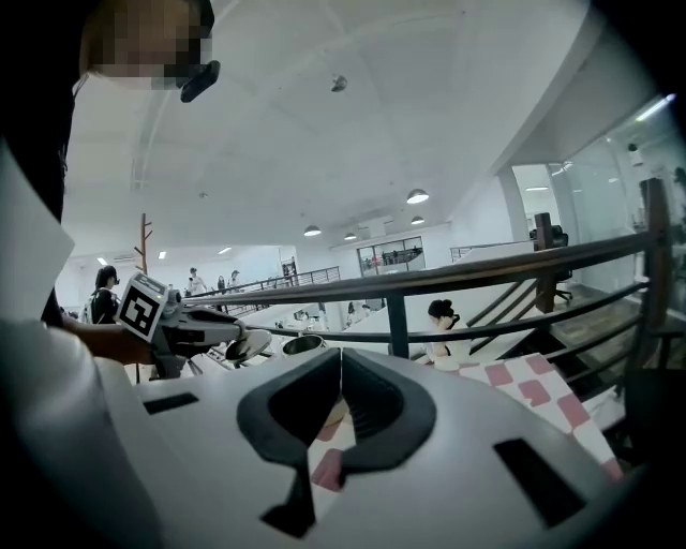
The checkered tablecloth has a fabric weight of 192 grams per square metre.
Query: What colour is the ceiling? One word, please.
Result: White
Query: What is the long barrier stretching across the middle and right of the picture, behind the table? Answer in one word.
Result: Railing
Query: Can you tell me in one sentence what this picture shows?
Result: A gripper's dark jaws are in front of a table with a checkered cloth, beside a railing overlooking a large white indoor space with several people in it.
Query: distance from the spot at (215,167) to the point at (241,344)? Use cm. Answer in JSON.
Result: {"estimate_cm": 396}
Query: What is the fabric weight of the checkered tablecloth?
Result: 192 grams per square metre
